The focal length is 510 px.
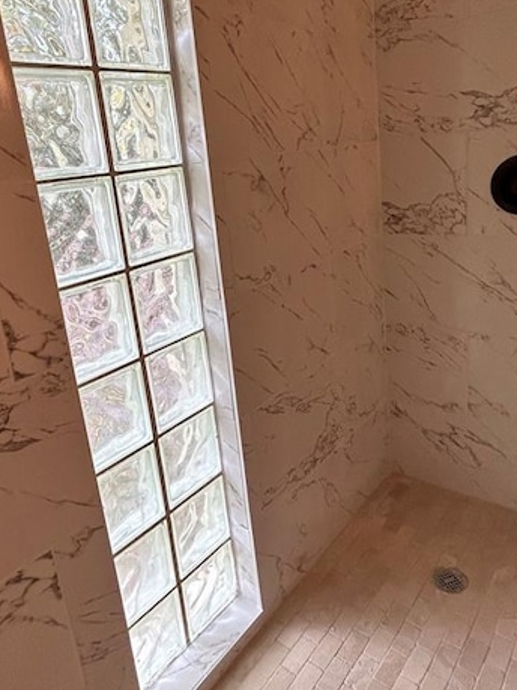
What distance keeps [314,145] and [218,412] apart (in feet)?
2.79

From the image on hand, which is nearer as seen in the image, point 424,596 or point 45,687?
point 45,687

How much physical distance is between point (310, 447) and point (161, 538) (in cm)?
58

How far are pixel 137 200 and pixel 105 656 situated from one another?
1.02 m

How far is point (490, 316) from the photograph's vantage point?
1.91 metres

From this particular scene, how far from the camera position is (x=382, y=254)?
6.59 feet

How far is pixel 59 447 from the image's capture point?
1.01m

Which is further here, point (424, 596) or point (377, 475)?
point (377, 475)

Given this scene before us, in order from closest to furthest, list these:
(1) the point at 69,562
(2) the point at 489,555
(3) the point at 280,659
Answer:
(1) the point at 69,562, (3) the point at 280,659, (2) the point at 489,555

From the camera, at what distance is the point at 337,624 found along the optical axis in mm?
1731

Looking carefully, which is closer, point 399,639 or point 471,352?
point 399,639

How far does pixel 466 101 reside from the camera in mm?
1677

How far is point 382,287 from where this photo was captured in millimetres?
2058

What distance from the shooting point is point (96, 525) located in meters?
1.11

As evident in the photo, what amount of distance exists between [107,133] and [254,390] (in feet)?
2.60

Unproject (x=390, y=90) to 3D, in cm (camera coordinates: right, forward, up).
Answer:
(47, 178, 92)

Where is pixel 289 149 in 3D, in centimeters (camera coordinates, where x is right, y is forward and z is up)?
(9, 143, 57)

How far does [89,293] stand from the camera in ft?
3.63

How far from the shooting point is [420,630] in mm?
1704

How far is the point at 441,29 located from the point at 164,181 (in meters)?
1.13

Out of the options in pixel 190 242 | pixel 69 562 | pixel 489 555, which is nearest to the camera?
pixel 69 562

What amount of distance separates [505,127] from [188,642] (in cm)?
186

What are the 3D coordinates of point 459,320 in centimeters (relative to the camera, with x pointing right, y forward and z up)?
(74, 197, 11)
